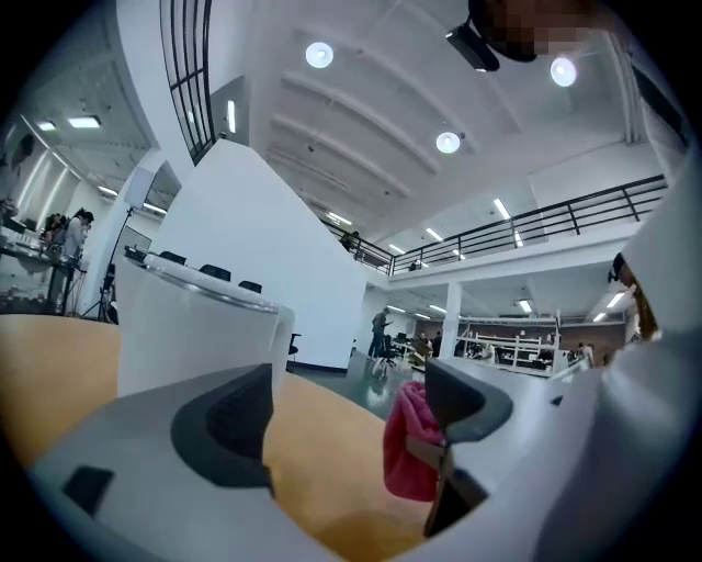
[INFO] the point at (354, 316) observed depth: 345.1 centimeters
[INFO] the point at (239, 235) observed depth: 249.6 centimeters
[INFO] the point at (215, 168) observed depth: 226.5 centimeters
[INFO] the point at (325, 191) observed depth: 703.6 centimeters
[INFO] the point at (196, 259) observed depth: 213.4 centimeters
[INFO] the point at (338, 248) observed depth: 339.8 centimeters
